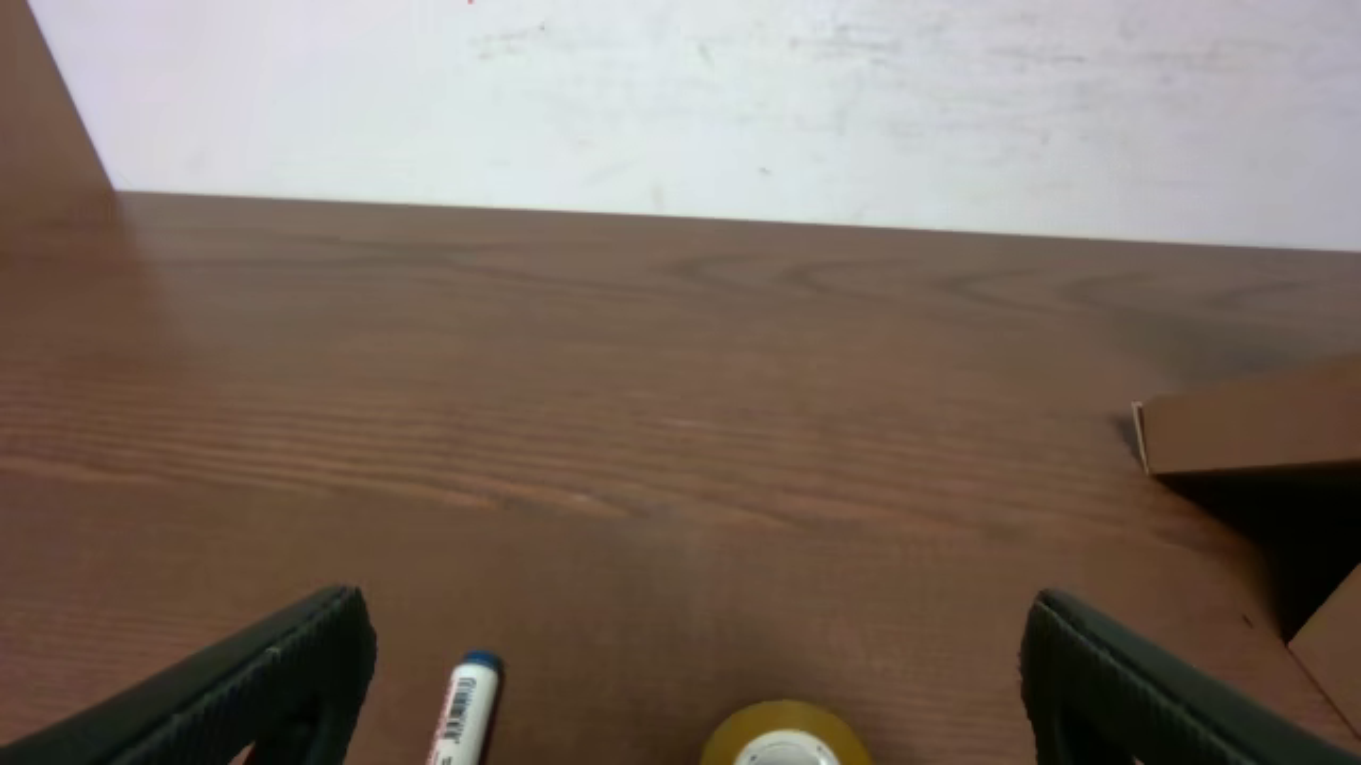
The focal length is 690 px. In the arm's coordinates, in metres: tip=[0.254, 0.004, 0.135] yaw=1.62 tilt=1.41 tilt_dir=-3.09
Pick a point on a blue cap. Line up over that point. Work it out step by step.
Blue cap: pixel (483, 659)
Spot straight below the gripper: below the image
Error right in the image ≈ -0.065 m
Error up in the image ≈ 0.080 m
Image right, in the arm's axes = (cos(yaw), sin(yaw)) = (cos(1.62), sin(1.62)) = (-0.049, 0.999)
Image up, in the arm's axes = (-sin(yaw), cos(yaw)) = (-0.999, -0.049)
Move = error right × image right + error up × image up = -0.065 × (-0.049, 0.999) + 0.080 × (-0.999, -0.049) = (-0.077, -0.069) m
Target = tip + move = (0.254, 0.004) + (-0.077, -0.069) = (0.177, -0.065) m
Length of the move = √((-0.077)² + (-0.069)²) = 0.103 m
Lined up before moving (within 0.02 m)? 0.103 ≥ 0.02, so no
